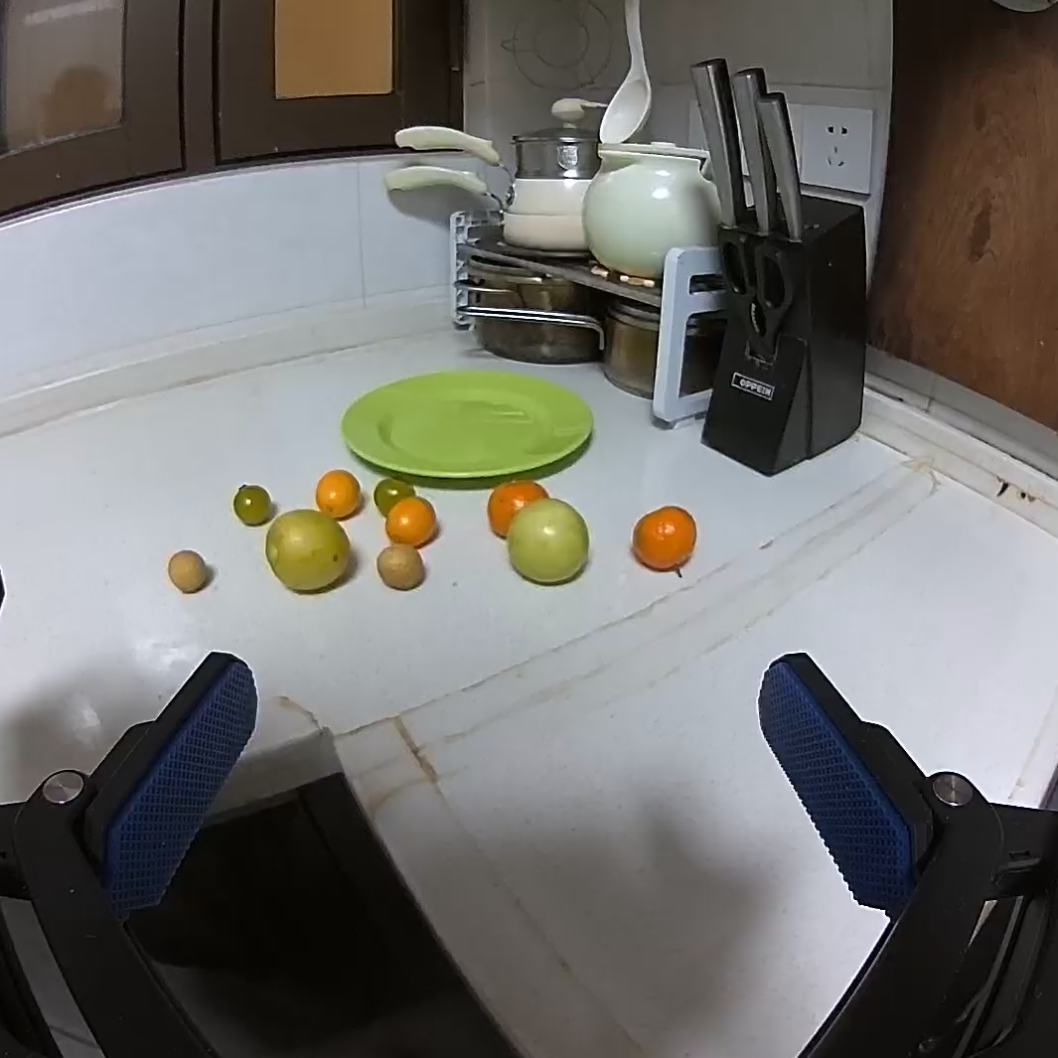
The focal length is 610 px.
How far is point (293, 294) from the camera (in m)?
0.720
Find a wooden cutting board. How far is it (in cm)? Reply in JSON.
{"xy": [972, 201], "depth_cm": 37.3}
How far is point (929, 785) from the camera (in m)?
0.064
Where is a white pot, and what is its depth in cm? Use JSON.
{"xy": [651, 201], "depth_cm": 49.4}
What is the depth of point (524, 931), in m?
0.179
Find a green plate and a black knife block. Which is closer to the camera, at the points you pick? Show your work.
Green plate: pixel (463, 424), depth ≈ 55.5 cm
Black knife block: pixel (789, 379), depth ≈ 44.8 cm
Compare the depths: 44.8 < 55.5
Closer: black knife block
